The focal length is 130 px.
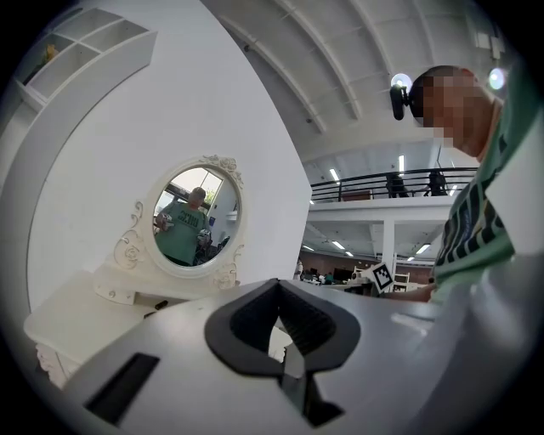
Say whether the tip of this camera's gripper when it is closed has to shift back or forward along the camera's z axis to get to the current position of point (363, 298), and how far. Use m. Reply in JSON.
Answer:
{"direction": "back", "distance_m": 0.046}

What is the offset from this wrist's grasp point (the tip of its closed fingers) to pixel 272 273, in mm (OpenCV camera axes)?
(-19, 432, 923)

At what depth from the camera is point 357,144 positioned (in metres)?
3.60

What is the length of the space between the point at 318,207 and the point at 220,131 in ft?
10.49

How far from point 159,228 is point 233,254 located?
1.417ft

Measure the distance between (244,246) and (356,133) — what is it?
5.20 metres

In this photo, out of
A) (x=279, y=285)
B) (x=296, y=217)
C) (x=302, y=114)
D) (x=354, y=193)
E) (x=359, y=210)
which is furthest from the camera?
(x=302, y=114)

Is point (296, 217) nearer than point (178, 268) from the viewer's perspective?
No

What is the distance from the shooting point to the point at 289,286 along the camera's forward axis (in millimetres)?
97

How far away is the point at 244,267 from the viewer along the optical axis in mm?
816

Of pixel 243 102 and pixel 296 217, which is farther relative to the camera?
pixel 296 217

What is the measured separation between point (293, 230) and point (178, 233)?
980 mm

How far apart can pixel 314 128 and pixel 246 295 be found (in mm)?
5739

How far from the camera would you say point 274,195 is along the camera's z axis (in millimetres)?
1040

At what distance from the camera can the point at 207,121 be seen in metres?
0.63

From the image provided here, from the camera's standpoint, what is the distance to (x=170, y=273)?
0.49m

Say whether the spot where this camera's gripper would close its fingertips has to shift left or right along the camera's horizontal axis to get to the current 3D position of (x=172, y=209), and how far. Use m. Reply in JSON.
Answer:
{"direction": "left", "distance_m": 0.521}

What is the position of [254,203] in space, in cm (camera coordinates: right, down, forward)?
(-13.3, -9.3, 88.7)

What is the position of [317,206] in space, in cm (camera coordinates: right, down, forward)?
(123.4, -30.4, 350.6)

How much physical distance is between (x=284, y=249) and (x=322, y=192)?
3.20 metres

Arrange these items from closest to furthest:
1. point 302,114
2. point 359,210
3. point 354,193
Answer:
point 359,210, point 354,193, point 302,114

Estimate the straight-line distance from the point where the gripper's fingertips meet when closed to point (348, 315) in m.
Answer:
0.07

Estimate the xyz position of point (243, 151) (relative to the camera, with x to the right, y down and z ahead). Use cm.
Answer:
(-20.8, -45.0, 81.8)

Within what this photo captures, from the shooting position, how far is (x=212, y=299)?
0.07 m

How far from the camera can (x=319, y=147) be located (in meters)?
4.46

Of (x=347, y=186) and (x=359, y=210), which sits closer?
(x=359, y=210)

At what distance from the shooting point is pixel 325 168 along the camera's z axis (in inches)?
195.25
